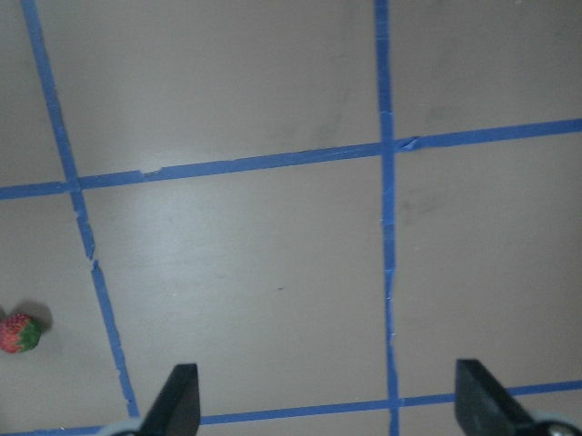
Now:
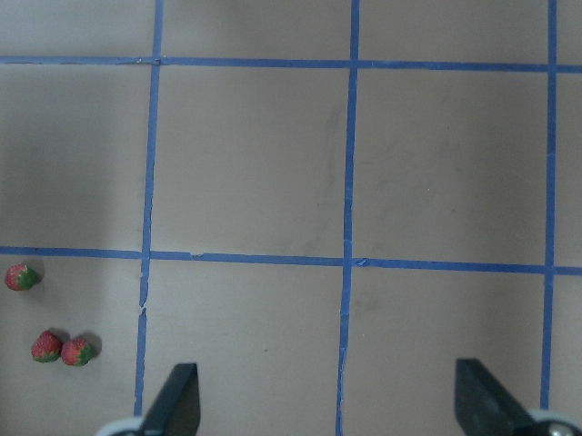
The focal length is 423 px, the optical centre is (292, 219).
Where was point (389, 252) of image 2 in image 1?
[452, 121]
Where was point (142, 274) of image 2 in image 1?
[77, 214]
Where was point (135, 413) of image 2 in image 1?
[124, 389]
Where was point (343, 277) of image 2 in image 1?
[382, 171]
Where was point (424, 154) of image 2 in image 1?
out of view
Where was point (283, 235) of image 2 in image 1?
[280, 120]
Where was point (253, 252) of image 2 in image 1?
[237, 153]
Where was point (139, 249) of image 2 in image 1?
[61, 178]
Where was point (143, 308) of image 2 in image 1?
[93, 260]
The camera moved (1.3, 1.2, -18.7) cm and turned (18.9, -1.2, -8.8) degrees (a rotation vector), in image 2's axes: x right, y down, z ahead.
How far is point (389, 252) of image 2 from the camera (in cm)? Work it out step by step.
Match in image 1: (452, 121)
Lens distortion: small
With the camera's turn undone = (452, 121) rotated by (-18.9, 1.2, 8.8) degrees = (463, 288)
Shift in x = 463 − 389 = 74 px
Pixels from centre = 463 − 292 = 171 px
Depth = (focal length × move right − pixels from centre × move ahead) / shift = (423 × 1.3 − 171 × (-18.7)) / 74 = (549.9 − (-3197.7)) / 74 = 3747.6 / 74 = 50.6 cm
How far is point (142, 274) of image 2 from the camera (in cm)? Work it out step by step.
Match in image 1: (77, 214)
Lens distortion: small
With the camera's turn undone = (77, 214) rotated by (-18.9, 1.2, 8.8) degrees = (72, 323)
Shift in x = 72 − 142 = -70 px
Pixels from centre = 72 − 292 = -220 px
Depth = (focal length × move right − pixels from centre × move ahead) / shift = (423 × 1.3 − (-220) × (-18.7)) / (-70) = (549.9 − 4114) / (-70) = -3564.1 / (-70) = 50.9 cm
